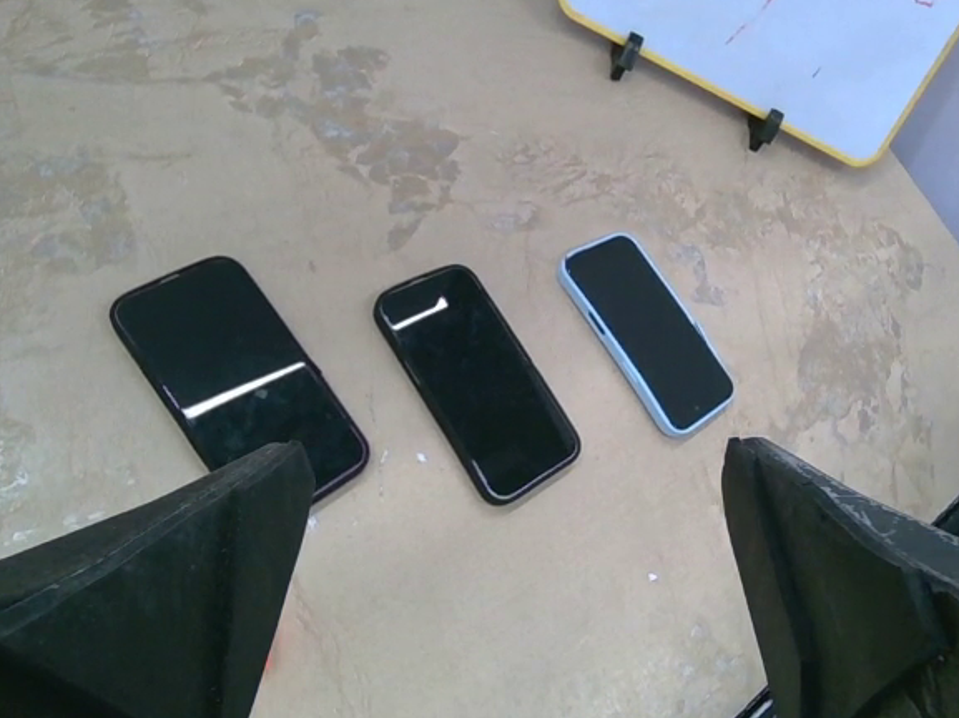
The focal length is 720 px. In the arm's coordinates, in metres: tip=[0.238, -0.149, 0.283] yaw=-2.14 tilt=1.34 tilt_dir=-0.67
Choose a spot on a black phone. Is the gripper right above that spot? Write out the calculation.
Black phone: at (464, 359)
Spot straight below the gripper: (333, 608)
Gap right in the image ≈ 0.057 m
Gap up in the image ≈ 0.148 m
Image right, in the arm's axes = (cos(yaw), sin(yaw)) = (cos(-2.14), sin(-2.14)) = (-0.539, -0.842)
Image up, in the arm's axes = (-sin(yaw), cos(yaw)) = (0.842, -0.539)
Move = gap right × image right + gap up × image up = 0.057 × (-0.539, -0.842) + 0.148 × (0.842, -0.539) = (0.094, -0.128) m
Target = tip + move = (0.238, -0.149) + (0.094, -0.128) = (0.332, -0.277) m
Length of the move = √(0.094² + (-0.128)²) = 0.159 m
Lined up (within 0.02 m)? 0.159 ≥ 0.02, so no
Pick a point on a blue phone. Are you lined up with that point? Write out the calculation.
Blue phone: at (640, 319)
Spot straight below the gripper: (333, 608)
Gap right in the image ≈ 0.185 m
Gap up in the image ≈ 0.205 m
Image right, in the arm's axes = (cos(yaw), sin(yaw)) = (cos(-2.14), sin(-2.14)) = (-0.539, -0.842)
Image up, in the arm's axes = (-sin(yaw), cos(yaw)) = (0.842, -0.539)
Move = gap right × image right + gap up × image up = 0.185 × (-0.539, -0.842) + 0.205 × (0.842, -0.539) = (0.073, -0.266) m
Target = tip + move = (0.238, -0.149) + (0.073, -0.266) = (0.311, -0.415) m
Length of the move = √(0.073² + (-0.266)²) = 0.276 m
Lined up (within 0.02 m)? 0.276 ≥ 0.02, so no
